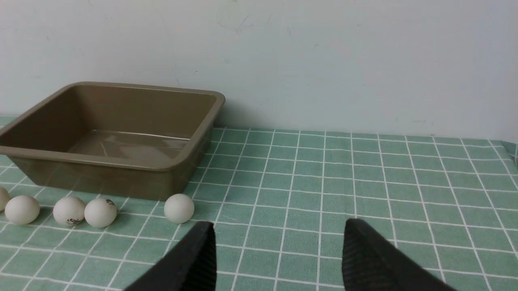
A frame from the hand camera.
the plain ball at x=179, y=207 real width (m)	0.04
